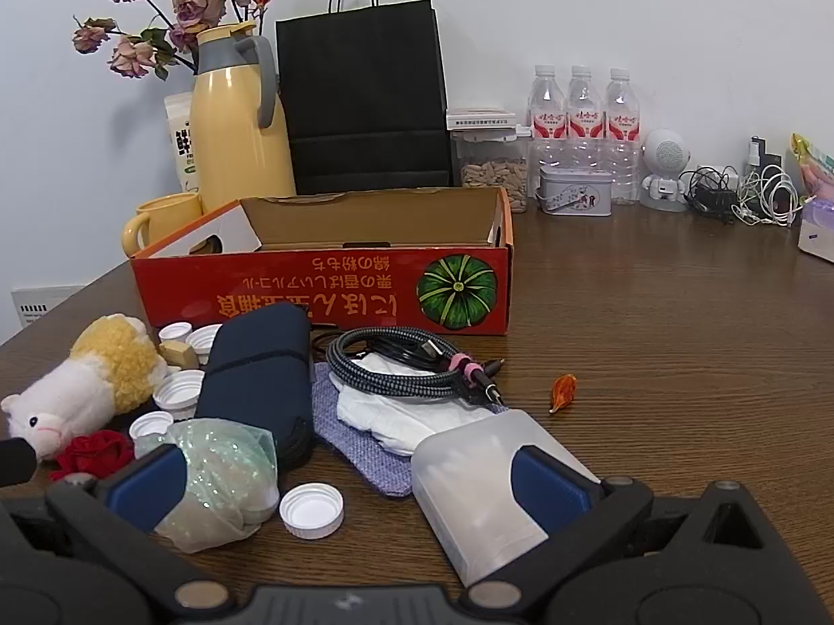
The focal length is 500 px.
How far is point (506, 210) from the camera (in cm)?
41.8
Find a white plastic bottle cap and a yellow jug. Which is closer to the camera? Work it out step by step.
White plastic bottle cap: at (310, 511), depth ≈ 22.2 cm
Yellow jug: at (235, 111), depth ≈ 60.0 cm
Depths: 22.2 < 60.0
Closer to the camera: white plastic bottle cap
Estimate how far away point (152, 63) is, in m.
0.649
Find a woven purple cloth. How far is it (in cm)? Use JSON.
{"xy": [388, 472], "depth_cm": 23.4}
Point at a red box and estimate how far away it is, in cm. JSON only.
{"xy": [392, 257], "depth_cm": 35.4}
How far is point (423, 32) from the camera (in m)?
0.612
